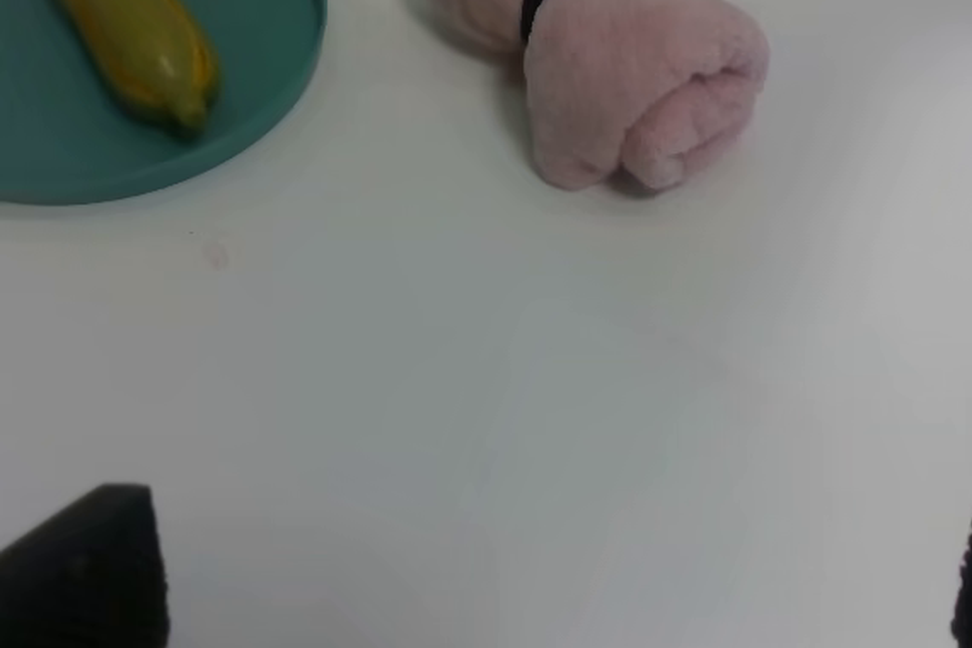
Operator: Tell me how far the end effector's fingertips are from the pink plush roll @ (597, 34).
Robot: The gap between the jaw tips and the pink plush roll @ (597, 34) is about 34.0 centimeters.
